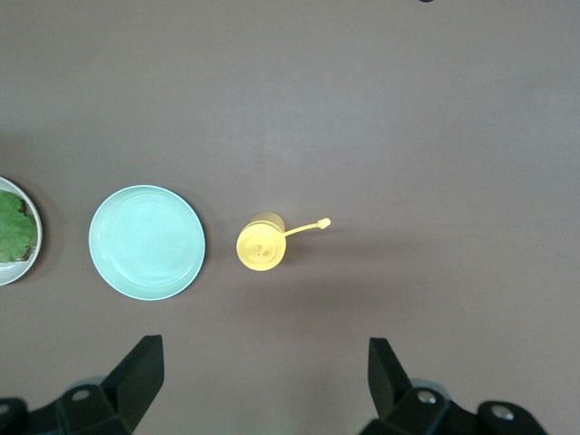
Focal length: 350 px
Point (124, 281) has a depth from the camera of 61 centimetres.
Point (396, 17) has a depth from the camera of 57 centimetres.
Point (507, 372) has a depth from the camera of 63 centimetres.
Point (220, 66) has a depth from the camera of 58 centimetres.
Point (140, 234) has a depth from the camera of 61 centimetres.
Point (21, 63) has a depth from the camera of 58 centimetres.
